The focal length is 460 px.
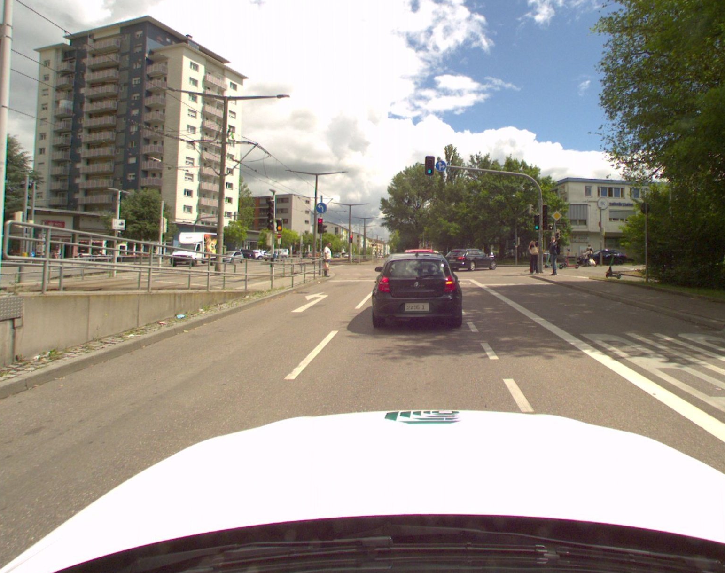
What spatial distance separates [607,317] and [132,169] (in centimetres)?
8651

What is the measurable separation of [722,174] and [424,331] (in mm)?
9489

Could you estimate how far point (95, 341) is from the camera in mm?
7415

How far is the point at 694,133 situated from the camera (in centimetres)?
887

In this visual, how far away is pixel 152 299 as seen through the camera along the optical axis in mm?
8890

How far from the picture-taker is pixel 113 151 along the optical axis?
273 feet

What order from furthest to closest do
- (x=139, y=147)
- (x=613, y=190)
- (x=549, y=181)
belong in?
(x=139, y=147) > (x=613, y=190) > (x=549, y=181)

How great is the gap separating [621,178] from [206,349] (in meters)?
16.0

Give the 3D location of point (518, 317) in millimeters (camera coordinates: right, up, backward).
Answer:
(3334, -643, -9447)

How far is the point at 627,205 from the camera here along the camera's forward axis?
54.0 m

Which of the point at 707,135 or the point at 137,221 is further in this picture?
the point at 137,221

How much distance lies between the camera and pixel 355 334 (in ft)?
26.5

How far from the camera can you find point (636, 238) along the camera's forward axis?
53.7 feet

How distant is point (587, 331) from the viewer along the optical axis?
7820 millimetres

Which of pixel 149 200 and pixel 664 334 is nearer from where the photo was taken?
pixel 664 334

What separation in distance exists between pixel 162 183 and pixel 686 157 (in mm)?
82553

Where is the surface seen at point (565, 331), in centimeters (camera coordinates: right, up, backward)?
(363, -79, -783)

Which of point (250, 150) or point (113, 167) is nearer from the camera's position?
point (250, 150)

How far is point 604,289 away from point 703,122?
6335mm

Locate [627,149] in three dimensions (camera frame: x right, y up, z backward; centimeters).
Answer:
(1040, 526, -1626)

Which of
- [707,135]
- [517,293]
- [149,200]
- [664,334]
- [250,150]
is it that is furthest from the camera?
[149,200]

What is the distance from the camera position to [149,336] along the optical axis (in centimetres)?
788

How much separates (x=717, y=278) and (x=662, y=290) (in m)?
2.47
